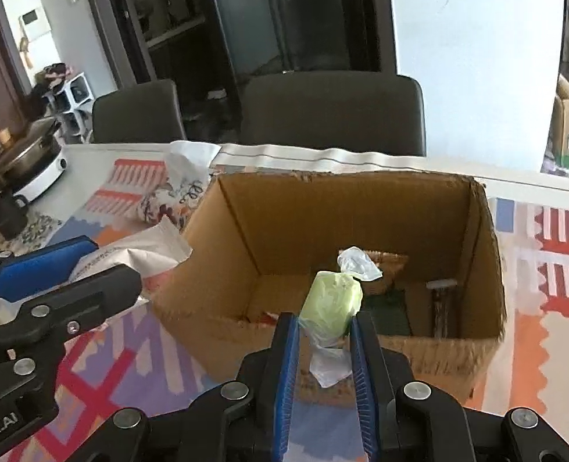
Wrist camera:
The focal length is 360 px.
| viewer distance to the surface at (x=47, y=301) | 98 mm |
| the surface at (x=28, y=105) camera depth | 1801 mm |
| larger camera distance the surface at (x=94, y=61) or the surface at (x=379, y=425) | the surface at (x=94, y=61) |
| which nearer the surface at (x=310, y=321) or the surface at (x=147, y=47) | the surface at (x=310, y=321) |
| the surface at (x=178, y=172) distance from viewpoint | 520 mm |
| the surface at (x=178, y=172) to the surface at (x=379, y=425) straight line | 503 mm |
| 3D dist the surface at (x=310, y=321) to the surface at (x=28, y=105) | 2542 mm |
